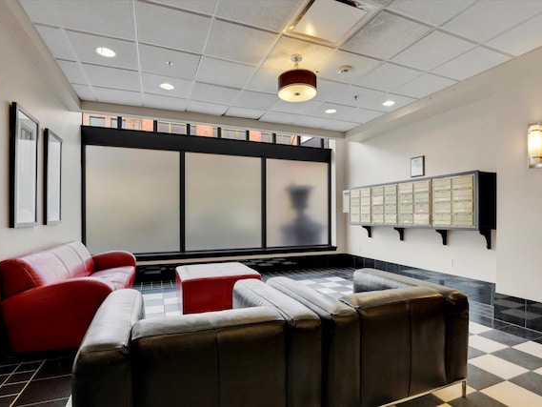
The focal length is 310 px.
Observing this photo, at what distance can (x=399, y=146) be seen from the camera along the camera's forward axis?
19.5 feet

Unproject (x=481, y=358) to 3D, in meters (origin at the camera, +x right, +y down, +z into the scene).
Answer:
(1.88, 1.39, 2.78)

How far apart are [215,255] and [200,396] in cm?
496

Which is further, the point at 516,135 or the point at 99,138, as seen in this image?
the point at 99,138

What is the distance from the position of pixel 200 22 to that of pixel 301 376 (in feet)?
10.2

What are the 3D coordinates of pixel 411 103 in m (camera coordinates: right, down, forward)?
(2.30, -1.63, 5.09)

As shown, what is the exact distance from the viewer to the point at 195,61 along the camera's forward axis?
380 centimetres

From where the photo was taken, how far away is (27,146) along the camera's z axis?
339 cm

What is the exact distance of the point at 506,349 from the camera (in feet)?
9.74

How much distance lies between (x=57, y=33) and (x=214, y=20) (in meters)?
1.64

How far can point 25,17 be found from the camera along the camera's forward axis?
291cm

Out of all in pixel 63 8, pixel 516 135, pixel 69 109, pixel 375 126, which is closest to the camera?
pixel 63 8

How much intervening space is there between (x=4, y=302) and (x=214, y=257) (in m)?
3.76

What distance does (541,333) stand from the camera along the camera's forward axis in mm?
3315

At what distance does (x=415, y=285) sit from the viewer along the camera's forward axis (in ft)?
7.61

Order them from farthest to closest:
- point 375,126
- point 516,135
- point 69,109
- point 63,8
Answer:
point 375,126 → point 69,109 → point 516,135 → point 63,8

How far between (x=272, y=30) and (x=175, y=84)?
1882 mm

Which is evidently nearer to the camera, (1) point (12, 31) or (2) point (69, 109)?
(1) point (12, 31)

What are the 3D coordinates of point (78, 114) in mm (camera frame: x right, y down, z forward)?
(-3375, -1555, 5567)

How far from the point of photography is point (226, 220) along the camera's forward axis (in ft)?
21.8

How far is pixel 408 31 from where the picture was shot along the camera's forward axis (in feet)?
10.3

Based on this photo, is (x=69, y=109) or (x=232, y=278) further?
(x=69, y=109)

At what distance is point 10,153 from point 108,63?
1548 mm
